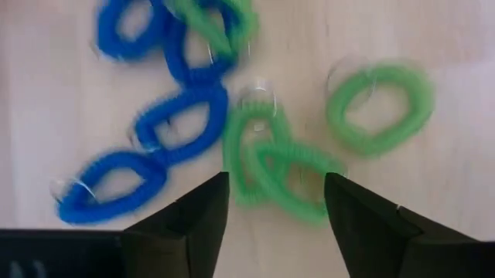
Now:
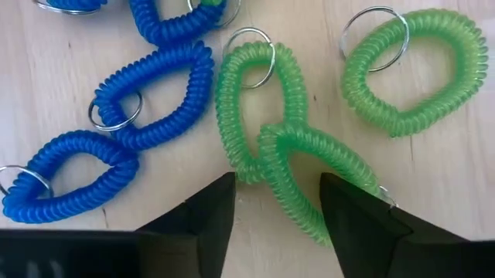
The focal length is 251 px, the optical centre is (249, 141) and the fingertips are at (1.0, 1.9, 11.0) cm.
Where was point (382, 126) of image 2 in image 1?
[358, 147]
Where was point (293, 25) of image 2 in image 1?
[289, 71]
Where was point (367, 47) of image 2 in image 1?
[346, 90]
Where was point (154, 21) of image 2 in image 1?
[183, 69]
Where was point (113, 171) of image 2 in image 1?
[146, 182]
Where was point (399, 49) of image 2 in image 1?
[370, 91]
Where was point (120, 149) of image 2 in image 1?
[153, 165]
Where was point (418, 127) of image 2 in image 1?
[386, 148]
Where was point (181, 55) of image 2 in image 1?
[203, 95]
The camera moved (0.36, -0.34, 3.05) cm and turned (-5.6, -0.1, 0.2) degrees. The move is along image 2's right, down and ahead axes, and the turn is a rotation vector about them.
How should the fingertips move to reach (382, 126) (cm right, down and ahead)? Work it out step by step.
Same point in image 1: (358, 147)
Lens distortion: small
Without the rotation = (358, 147) rotated by (5.6, 0.1, -0.2) degrees = (359, 122)
Shift in x = 359 - 382 = -23 px
Pixels from centre = 359 - 249 = 110 px
Depth = (focal length * move right - pixels from centre * move ahead) / shift = (251 * 0.36 - 110 * 3.05) / (-23) = (90.36 - 335.5) / (-23) = -245.14 / (-23) = 10.7 cm
Right of the camera = (x - centre x) * depth / focal length = (382 - 249) * 10.7 / 251 = 5.7 cm
Down from the camera = (y - centre y) * depth / focal length = (126 - 141) * 10.7 / 251 = -0.6 cm
From the fingertips = (right, down, depth) - fingertips = (5.7, -0.6, 10.7) - (1.0, 1.9, 11.0) = (4.7, -2.5, -0.3) cm
Between the fingers? no
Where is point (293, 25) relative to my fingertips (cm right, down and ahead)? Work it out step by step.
Same point in image 1: (289, 71)
Lens distortion: small
Without the rotation = (289, 71) rotated by (5.6, 0.1, -0.2) degrees = (290, 44)
Shift in y = 44 - 25 = 19 px
Pixels from centre = 44 - 141 = -97 px
Depth = (focal length * move down - pixels from centre * move ahead) / shift = (251 * (-0.34) - (-97) * 3.05) / 19 = (-85.34 - (-295.85)) / 19 = 210.51 / 19 = 11.1 cm
Right of the camera = (x - centre x) * depth / focal length = (293 - 249) * 11.1 / 251 = 1.9 cm
Down from the camera = (y - centre y) * depth / focal length = (25 - 141) * 11.1 / 251 = -5.1 cm
From the fingertips = (right, down, depth) - fingertips = (1.9, -5.1, 11.1) - (1.0, 1.9, 11.0) = (0.9, -7.0, 0.1) cm
Between the fingers? no
